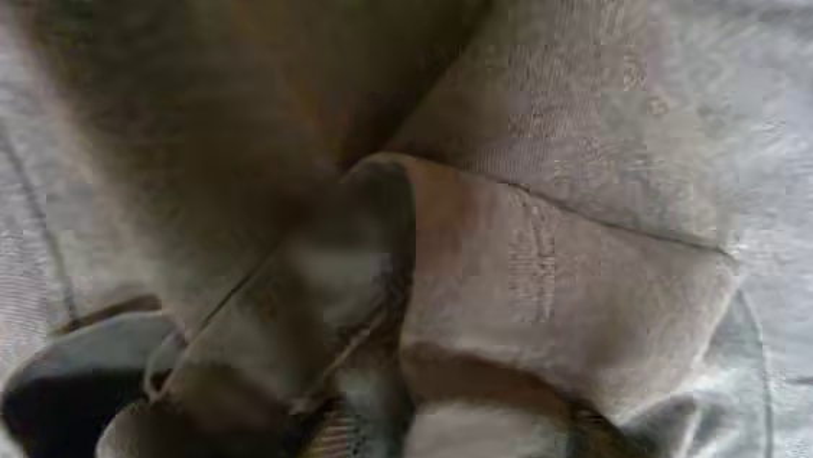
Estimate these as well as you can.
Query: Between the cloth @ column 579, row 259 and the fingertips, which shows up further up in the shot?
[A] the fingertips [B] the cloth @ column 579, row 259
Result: [B] the cloth @ column 579, row 259
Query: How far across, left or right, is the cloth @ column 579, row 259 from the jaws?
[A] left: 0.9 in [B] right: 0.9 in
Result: [B] right: 0.9 in
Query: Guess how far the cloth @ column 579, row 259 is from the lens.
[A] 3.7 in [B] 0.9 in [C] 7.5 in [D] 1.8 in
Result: [A] 3.7 in
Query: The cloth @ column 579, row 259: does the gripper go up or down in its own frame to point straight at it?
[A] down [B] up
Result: [B] up
